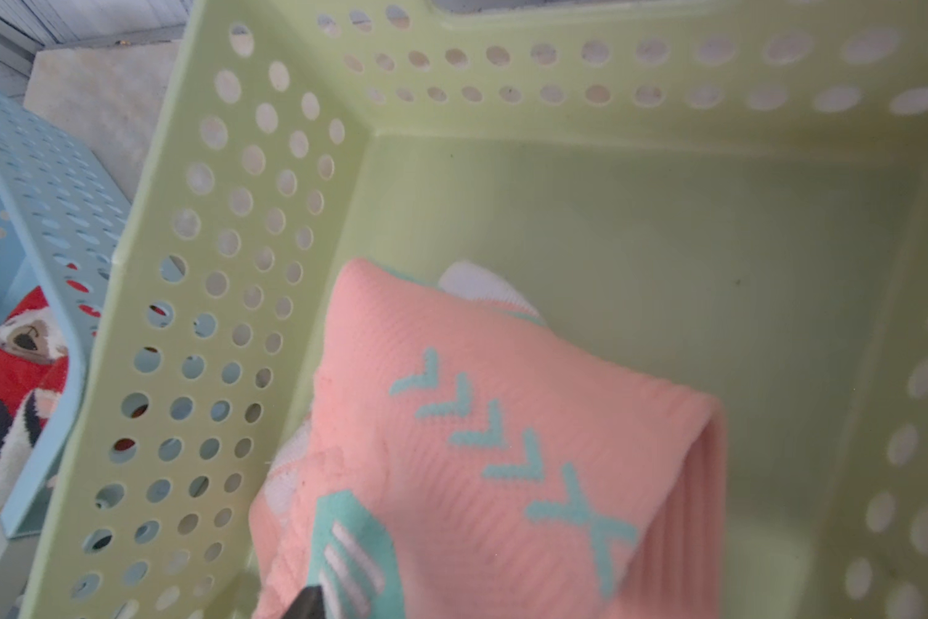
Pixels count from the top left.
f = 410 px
Q: what's the in-plane offset to the green basket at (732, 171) from the tool tip's line
Report lengths in cm. Use a full sentence.
A: To point right at the green basket, I need to shift 9.3 cm to the right and 7.9 cm up.
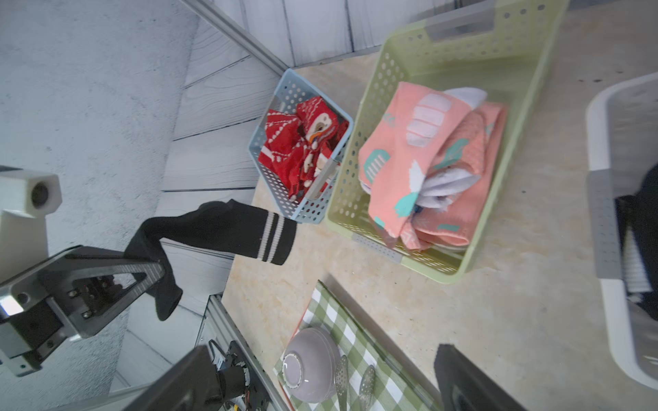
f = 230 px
Q: what's the in-plane offset to the green basket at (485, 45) from the tool tip's line
Report lengths in cm. Use a full sentence.
A: To point right at the green basket, I need to shift 20.6 cm to the right and 14.3 cm up.
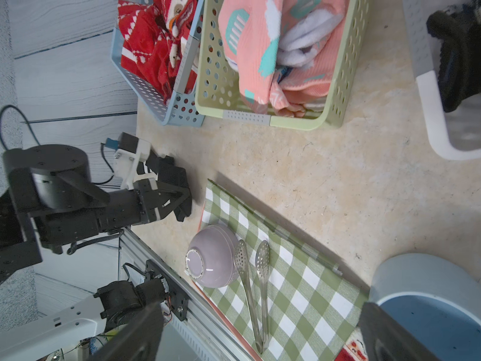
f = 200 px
Q: what's the in-plane offset to the green basket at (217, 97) from the tool tip's line
Report lengths in cm. Use a full sentence.
A: To point right at the green basket, I need to shift 7.6 cm to the left and 7.0 cm up.
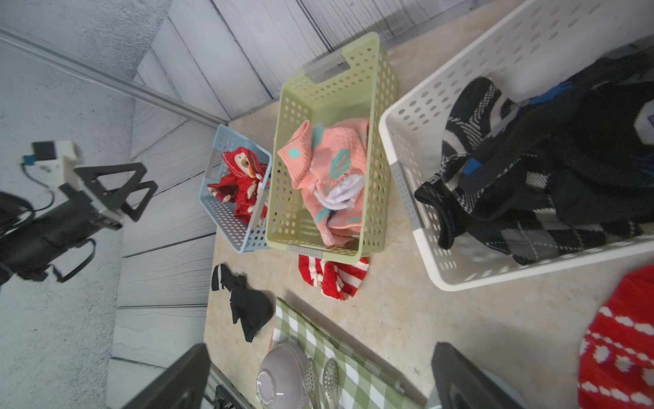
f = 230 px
Q: what's the in-plane offset to the white basket at (550, 39) from the tool tip's line
Report lengths in cm. Use a full sentence.
A: To point right at the white basket at (550, 39), I need to shift 23.1 cm to the right and 13.6 cm up.
